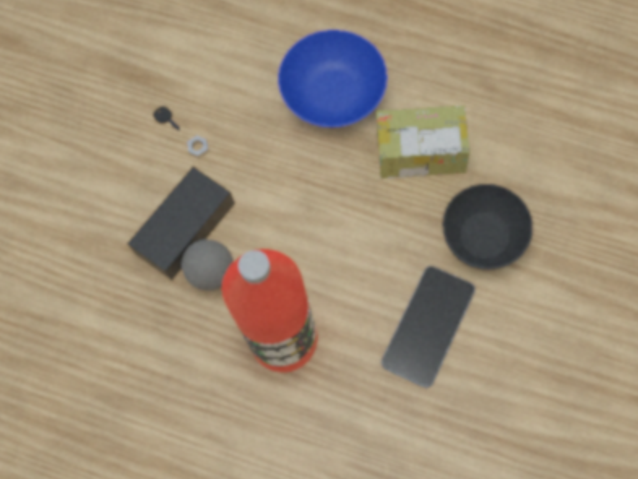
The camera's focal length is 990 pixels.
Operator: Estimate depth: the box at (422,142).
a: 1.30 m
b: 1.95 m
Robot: a: 1.30 m
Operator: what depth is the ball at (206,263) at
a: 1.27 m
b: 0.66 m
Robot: a: 1.27 m
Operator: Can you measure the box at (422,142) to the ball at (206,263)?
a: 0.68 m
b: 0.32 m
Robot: b: 0.32 m
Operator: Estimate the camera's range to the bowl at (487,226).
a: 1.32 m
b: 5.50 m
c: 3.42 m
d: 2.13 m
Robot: a: 1.32 m
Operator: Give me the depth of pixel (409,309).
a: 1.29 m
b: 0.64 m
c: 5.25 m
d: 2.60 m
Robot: a: 1.29 m
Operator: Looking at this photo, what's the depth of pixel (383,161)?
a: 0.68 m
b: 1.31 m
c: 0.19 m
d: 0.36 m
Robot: b: 1.31 m
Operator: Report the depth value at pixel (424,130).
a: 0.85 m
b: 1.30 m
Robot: b: 1.30 m
